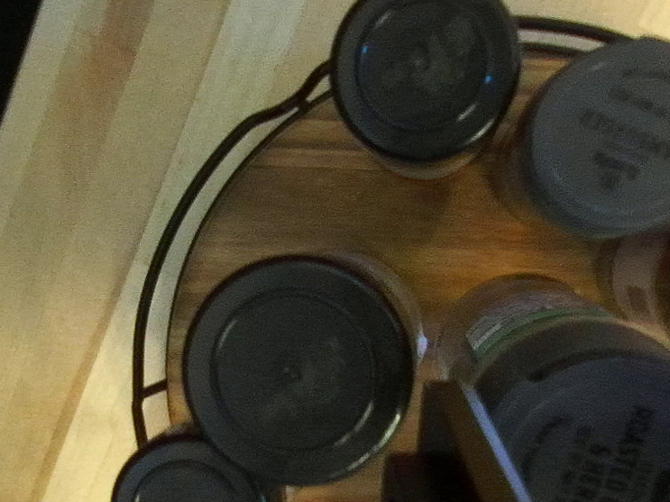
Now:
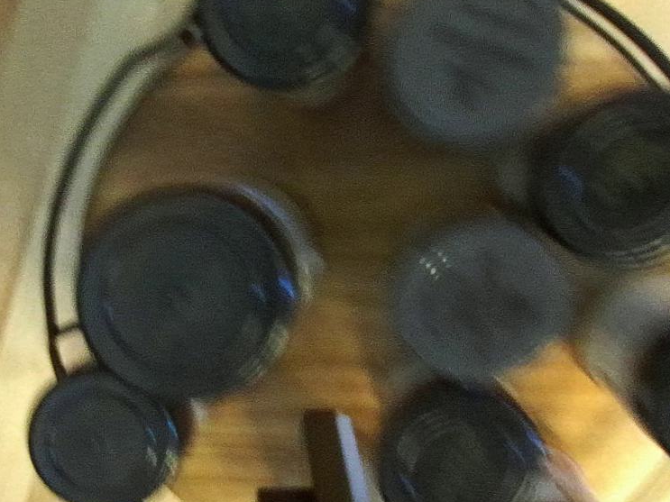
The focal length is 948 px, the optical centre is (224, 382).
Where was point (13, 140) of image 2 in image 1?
[114, 193]
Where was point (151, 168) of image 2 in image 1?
[254, 235]
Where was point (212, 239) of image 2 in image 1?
[328, 310]
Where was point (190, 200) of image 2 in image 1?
[310, 268]
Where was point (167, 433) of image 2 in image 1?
out of view
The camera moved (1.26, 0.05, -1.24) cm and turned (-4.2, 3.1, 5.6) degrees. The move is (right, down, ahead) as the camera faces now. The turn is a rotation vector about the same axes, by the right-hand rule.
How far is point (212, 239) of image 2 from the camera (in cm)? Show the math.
In image 1: (328, 310)
Lens distortion: small
Without the rotation = (328, 310) rotated by (4.2, -3.1, -5.6) degrees = (266, 233)
Parallax in x = 266 - 212 = 54 px
Pixels from centre = 266 - 224 = 42 px
Depth = (focal length × move right - pixels from centre × move ahead) / parallax = (948 × 1.26 - 42 × (-1.24)) / 54 = (1194.48 - (-52.08)) / 54 = 1246.56 / 54 = 23.1 cm
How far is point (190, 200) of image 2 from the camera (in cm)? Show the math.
In image 1: (310, 268)
Lens distortion: small
Without the rotation = (310, 268) rotated by (4.2, -3.1, -5.6) degrees = (244, 192)
Parallax in x = 244 - 190 = 54 px
Pixels from centre = 244 - 224 = 20 px
Depth = (focal length × move right - pixels from centre × move ahead) / parallax = (948 × 1.26 - 20 × (-1.24)) / 54 = (1194.48 - (-24.8)) / 54 = 1219.28 / 54 = 22.6 cm
